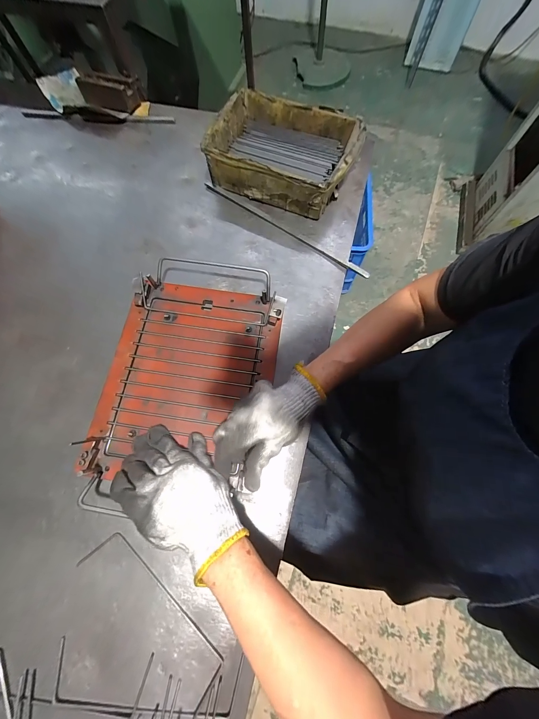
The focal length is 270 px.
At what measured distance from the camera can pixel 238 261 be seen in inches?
18.94

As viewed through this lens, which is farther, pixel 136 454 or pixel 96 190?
pixel 96 190

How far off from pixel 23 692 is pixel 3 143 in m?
0.927

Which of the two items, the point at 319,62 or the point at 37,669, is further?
the point at 319,62

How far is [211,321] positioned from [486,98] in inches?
88.27

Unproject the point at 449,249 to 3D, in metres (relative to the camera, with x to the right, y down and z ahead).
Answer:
(0.873, -0.531, 1.314)

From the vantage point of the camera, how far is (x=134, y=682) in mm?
307

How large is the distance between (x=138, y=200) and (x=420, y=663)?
1482mm

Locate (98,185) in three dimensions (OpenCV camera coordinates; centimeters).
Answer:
(-33.8, -34.3, 53.5)

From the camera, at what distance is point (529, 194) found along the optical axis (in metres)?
1.010

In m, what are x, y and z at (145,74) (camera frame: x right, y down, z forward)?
(-0.696, -1.594, 1.514)

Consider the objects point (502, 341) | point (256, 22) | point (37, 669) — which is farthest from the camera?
point (256, 22)

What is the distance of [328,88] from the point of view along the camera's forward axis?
1721 mm

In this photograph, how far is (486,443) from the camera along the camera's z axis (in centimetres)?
21.2

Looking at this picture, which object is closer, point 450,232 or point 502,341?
point 502,341

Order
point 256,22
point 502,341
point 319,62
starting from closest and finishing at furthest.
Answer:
point 502,341, point 256,22, point 319,62

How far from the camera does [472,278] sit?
271 mm

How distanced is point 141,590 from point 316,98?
246.2cm

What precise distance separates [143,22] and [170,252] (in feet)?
5.276

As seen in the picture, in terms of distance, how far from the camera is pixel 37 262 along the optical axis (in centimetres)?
49.5

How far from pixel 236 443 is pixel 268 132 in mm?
590

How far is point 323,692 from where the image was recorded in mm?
198

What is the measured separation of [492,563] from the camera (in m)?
0.188
